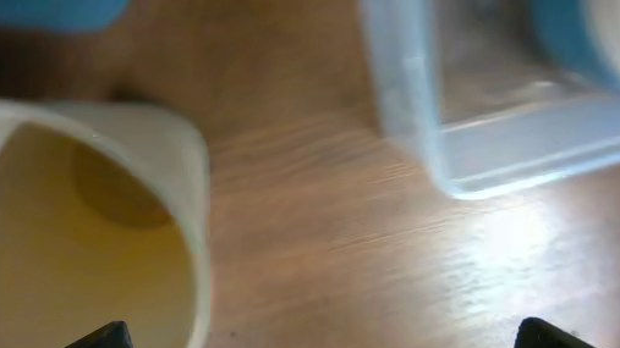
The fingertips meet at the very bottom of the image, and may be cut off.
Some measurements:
To center on the container near (73, 180), the arm must translate left.
The approach depth from the fingertips to the container near (73, 180) is about 0.149m.
